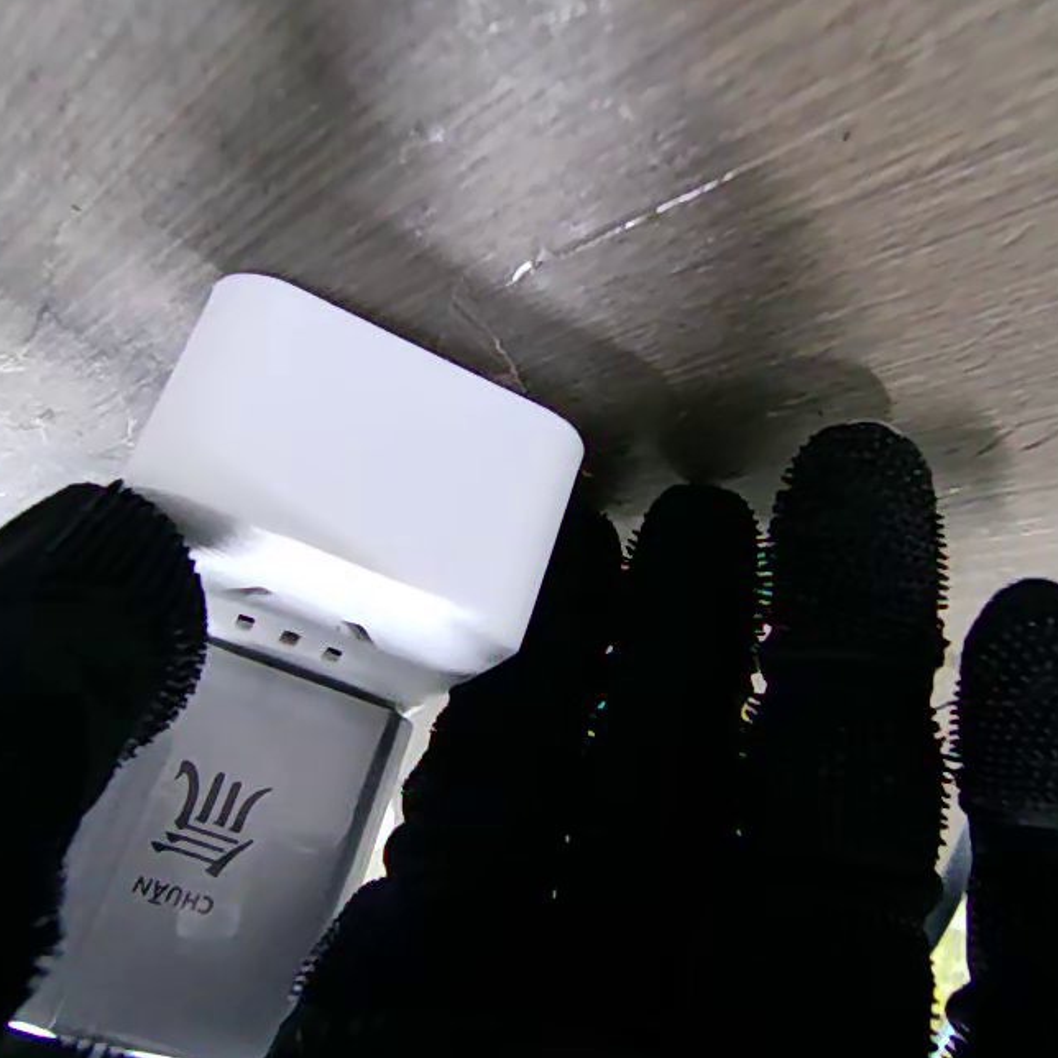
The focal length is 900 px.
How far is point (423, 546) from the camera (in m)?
0.089
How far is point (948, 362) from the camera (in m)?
0.091
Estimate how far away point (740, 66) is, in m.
0.065
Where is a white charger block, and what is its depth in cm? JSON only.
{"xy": [355, 473], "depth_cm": 8.9}
